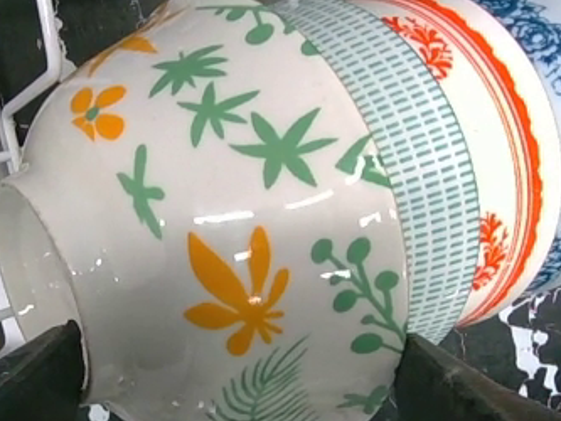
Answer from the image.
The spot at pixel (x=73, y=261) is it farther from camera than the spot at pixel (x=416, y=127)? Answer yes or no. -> no
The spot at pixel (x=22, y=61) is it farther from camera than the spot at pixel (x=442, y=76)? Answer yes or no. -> yes
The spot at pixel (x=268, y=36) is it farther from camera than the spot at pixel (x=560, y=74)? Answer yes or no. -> no
